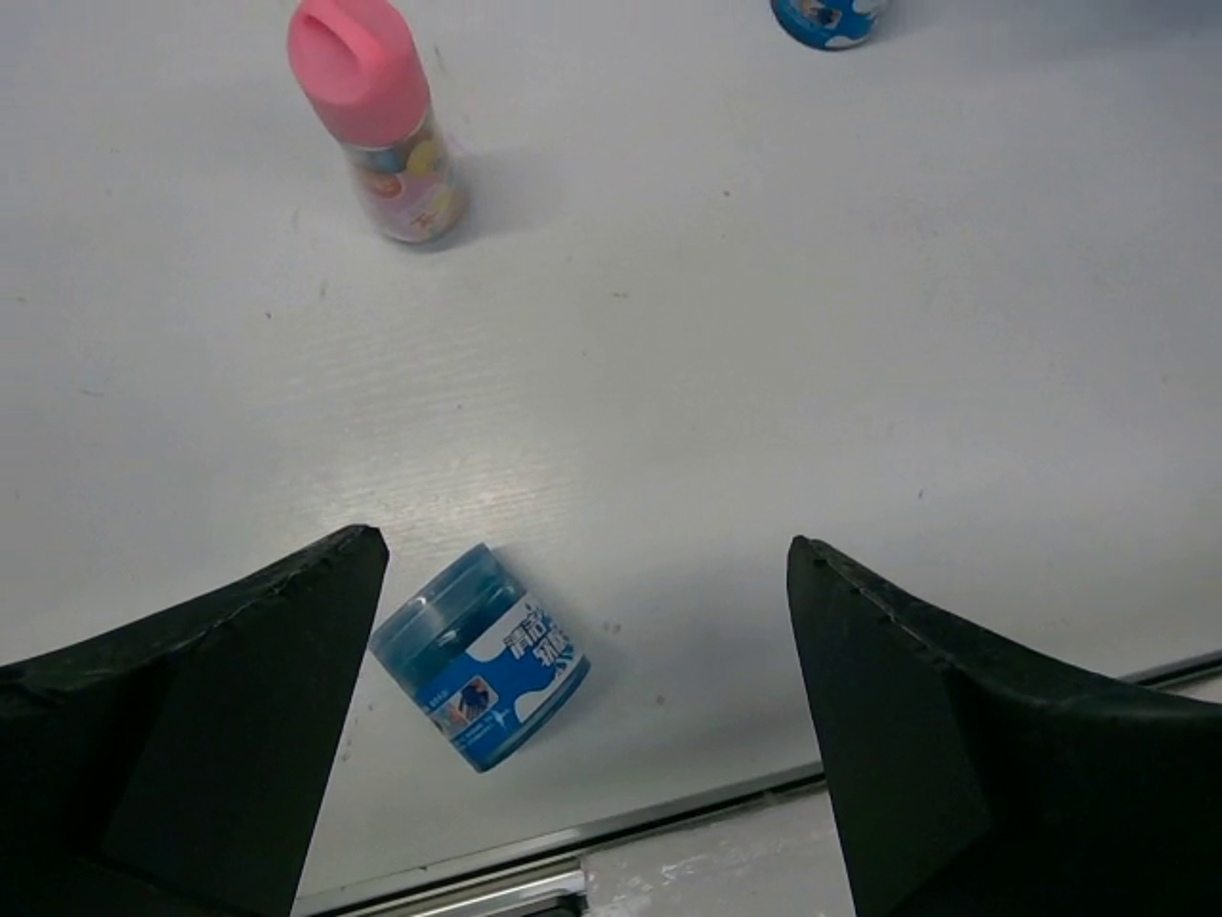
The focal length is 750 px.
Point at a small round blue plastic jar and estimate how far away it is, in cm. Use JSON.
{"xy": [472, 648], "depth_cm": 28.5}
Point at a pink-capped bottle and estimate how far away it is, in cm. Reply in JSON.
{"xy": [354, 58], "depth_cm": 24.0}
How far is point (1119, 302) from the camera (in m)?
0.385
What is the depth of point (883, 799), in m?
0.096
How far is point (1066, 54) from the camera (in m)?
0.399
